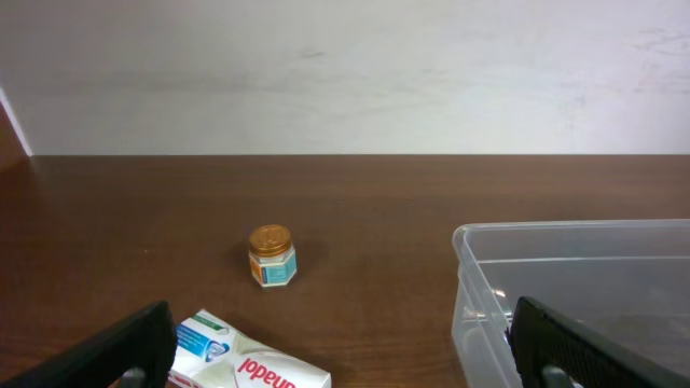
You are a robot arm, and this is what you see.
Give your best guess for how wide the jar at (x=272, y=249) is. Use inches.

1.7 in.

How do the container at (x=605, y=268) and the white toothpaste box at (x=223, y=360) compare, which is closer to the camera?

The white toothpaste box.

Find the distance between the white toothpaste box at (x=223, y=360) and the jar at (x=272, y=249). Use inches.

4.2 in.

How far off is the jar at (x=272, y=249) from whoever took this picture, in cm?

32.4 cm.

